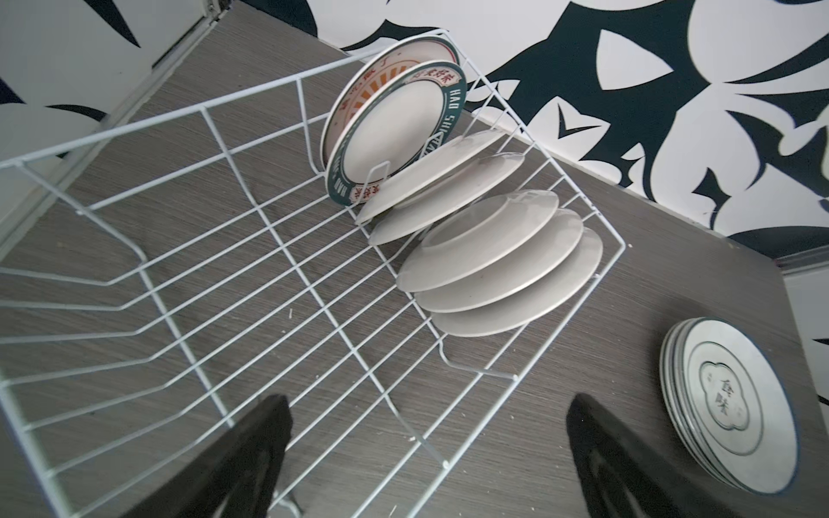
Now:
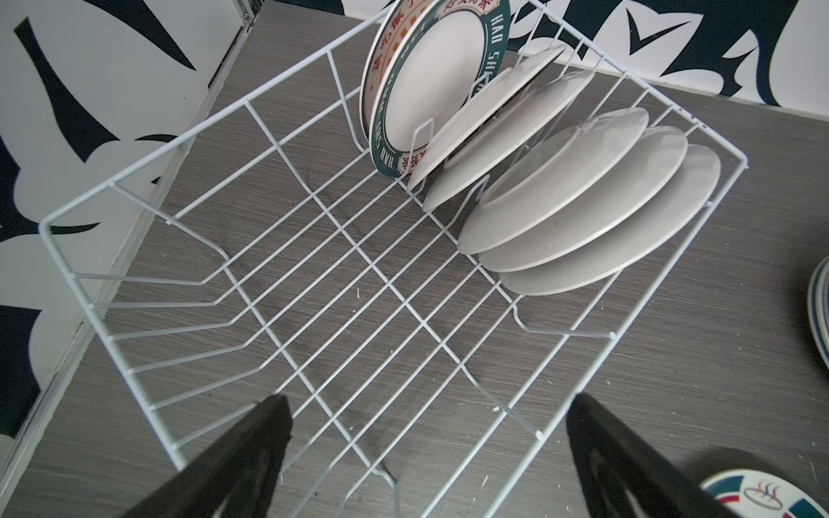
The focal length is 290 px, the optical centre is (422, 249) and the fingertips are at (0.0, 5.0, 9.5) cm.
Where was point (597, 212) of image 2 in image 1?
[515, 272]
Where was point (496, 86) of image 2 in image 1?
[449, 150]
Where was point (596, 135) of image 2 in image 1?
[522, 207]
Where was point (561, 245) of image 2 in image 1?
[484, 296]
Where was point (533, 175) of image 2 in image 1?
[470, 230]
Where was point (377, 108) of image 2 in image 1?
[339, 145]
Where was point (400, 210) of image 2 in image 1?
[347, 237]
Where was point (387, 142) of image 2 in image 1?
[343, 174]
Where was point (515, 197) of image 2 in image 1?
[453, 246]
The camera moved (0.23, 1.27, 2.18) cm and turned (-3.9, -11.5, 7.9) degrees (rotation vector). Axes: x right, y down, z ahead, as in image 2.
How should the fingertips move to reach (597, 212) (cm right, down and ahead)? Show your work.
Match in image 1: (515, 272)
Lens distortion: small, but non-square pixels can throw off triangulation
Estimated depth ≈ 17.9 cm
Right of the camera = (x - centre x) * depth / focal length = (597 - 422) * 17.9 / 290 = 10.8 cm
Down from the camera = (y - centre y) * depth / focal length = (212 - 249) * 17.9 / 290 = -2.3 cm
Offset = (right, down, depth) - fingertips = (10.8, -2.3, 17.9) - (0.0, 5.0, 9.5) = (10.8, -7.3, 8.4) cm
Would the fingertips close on that exact spot? no
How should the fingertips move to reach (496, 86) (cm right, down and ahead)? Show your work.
Match in image 1: (449, 150)
Lens distortion: small, but non-square pixels can throw off triangulation
Estimated depth ≈ 22.0 cm
Right of the camera ≈ 5.6 cm
Down from the camera ≈ -11.6 cm
Offset = (right, down, depth) - fingertips = (5.6, -11.6, 22.0) - (0.0, 5.0, 9.5) = (5.6, -16.6, 12.5) cm
Would the fingertips close on that exact spot? no
